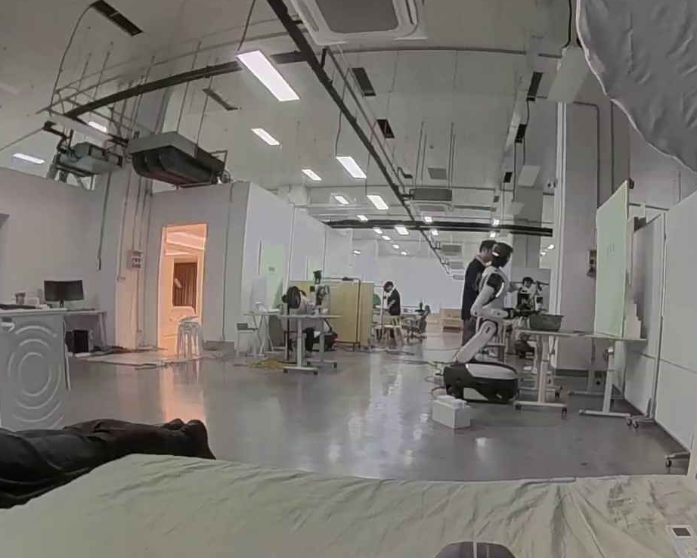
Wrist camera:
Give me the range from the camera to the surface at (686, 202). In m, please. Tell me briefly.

Roughly 2.32 meters.

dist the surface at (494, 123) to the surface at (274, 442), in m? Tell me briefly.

About 6.62 meters, straight-line.

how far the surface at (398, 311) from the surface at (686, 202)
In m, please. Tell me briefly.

Estimated: 5.21 meters.

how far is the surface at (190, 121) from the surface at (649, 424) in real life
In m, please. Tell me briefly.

approx 8.01 meters

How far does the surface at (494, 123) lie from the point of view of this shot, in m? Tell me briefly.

Close to 7.18 meters.

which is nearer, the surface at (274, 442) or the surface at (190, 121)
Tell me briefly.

The nearer one is the surface at (274, 442).

